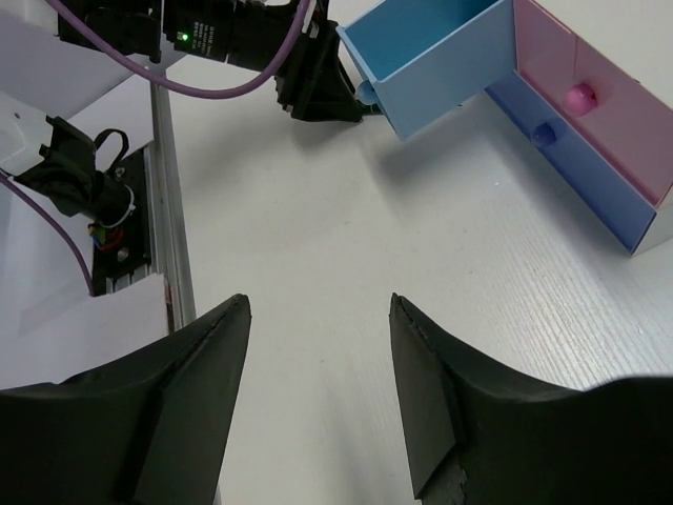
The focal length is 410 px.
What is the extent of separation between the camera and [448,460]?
0.075 metres

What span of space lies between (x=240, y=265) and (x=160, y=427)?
0.407m

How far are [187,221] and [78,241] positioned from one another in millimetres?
208

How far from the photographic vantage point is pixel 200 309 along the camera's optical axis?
18.64 inches

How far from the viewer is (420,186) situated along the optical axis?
0.417 meters

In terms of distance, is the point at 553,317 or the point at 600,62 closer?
the point at 600,62

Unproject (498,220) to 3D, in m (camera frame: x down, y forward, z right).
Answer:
(-0.035, 0.371, 0.146)

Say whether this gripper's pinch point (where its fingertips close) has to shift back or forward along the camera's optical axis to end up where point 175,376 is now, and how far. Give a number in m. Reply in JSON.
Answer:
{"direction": "back", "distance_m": 0.068}

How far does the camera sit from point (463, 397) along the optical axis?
6.7 centimetres

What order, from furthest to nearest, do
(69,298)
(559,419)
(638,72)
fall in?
1. (69,298)
2. (638,72)
3. (559,419)

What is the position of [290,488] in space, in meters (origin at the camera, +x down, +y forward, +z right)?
(0.200, 0.357, -0.040)

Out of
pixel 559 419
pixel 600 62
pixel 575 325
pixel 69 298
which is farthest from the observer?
pixel 69 298

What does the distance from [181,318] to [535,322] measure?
0.375 metres

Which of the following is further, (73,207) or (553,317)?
(73,207)

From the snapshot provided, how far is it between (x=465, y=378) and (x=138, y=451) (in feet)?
0.190

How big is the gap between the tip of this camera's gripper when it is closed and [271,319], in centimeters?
29.0

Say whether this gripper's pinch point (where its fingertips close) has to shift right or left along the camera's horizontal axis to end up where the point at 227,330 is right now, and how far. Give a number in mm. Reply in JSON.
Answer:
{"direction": "left", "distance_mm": 25}

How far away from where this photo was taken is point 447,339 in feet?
0.334

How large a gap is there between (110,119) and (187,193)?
0.281m

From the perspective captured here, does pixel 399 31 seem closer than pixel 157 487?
No

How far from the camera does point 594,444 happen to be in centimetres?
3.9

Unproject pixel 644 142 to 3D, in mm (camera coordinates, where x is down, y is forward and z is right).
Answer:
(-65, 228, 172)

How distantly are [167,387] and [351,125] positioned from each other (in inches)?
17.61

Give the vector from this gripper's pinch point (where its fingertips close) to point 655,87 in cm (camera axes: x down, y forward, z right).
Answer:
(-10.0, 4.9, 16.2)

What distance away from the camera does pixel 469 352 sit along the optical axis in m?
0.093

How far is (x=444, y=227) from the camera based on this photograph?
389mm

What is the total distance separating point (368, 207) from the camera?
0.432 metres
